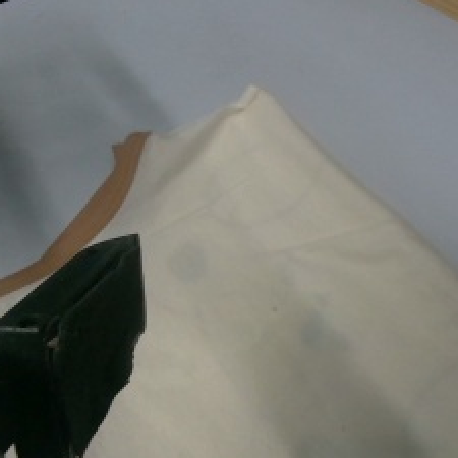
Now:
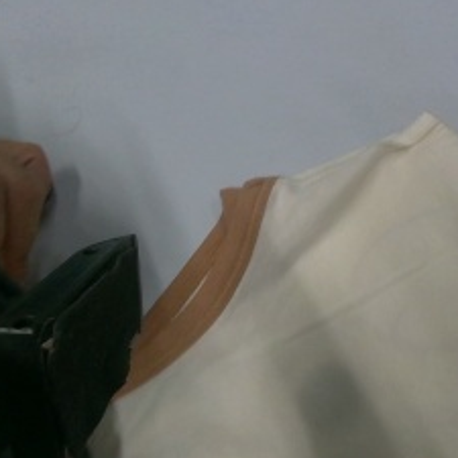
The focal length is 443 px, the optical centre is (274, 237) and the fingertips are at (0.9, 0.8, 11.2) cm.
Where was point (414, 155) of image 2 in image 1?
[248, 114]
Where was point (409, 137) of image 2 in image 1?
[243, 102]
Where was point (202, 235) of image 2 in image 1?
[99, 180]
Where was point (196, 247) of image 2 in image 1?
[95, 190]
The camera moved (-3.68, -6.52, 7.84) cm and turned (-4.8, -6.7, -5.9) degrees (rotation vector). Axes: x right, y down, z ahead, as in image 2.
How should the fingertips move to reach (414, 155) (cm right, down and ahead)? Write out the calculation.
Match in image 1: (248, 114)
Lens distortion: small
Corrected for the turn = (248, 114) rotated by (4.8, 6.7, 5.9) degrees = (315, 73)
Disparity in x = 315 - 414 = -99 px
Pixels from centre = 315 - 274 = 41 px
Depth = (focal length * move right - pixels from centre * move ahead) / disparity = (443 * (-3.68) - 41 * 7.84) / (-99) = (-1630.24 - 321.44) / (-99) = -1951.68 / (-99) = 19.7 cm
Right of the camera = (x - centre x) * depth / focal length = (414 - 274) * 19.7 / 443 = 6.2 cm
Down from the camera = (y - centre y) * depth / focal length = (155 - 237) * 19.7 / 443 = -3.6 cm
Offset = (right, down, depth) - fingertips = (6.2, -3.6, 19.7) - (0.9, 0.8, 11.2) = (5.3, -4.4, 8.5) cm
Between the fingers? no
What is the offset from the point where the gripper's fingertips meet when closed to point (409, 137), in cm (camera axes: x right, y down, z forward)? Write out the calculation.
Match in image 1: (243, 102)
Lens distortion: small
Corrected for the turn = (243, 102) rotated by (4.8, 6.7, 5.9) degrees = (311, 60)
Disparity in x = 311 - 409 = -98 px
Pixels from centre = 311 - 274 = 37 px
Depth = (focal length * move right - pixels from centre * move ahead) / disparity = (443 * (-3.68) - 37 * 7.84) / (-98) = (-1630.24 - 290.08) / (-98) = -1920.32 / (-98) = 19.6 cm
Right of the camera = (x - centre x) * depth / focal length = (409 - 274) * 19.6 / 443 = 6.0 cm
Down from the camera = (y - centre y) * depth / focal length = (137 - 237) * 19.6 / 443 = -4.4 cm
Offset = (right, down, depth) - fingertips = (6.0, -4.4, 19.6) - (0.9, 0.8, 11.2) = (5.1, -5.2, 8.4) cm
Between the fingers? no
